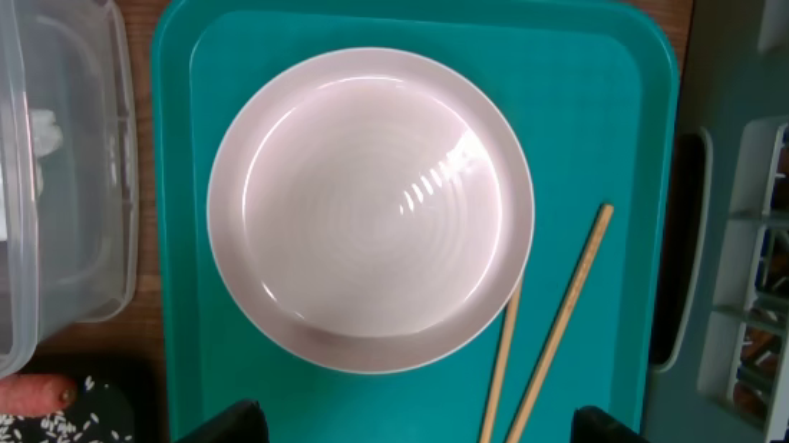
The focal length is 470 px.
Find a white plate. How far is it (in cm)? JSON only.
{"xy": [372, 194], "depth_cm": 28.0}
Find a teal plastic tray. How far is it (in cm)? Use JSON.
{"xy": [570, 62], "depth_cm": 28.4}
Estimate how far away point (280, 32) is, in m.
0.27
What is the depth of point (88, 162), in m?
0.26
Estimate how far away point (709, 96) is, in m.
0.27
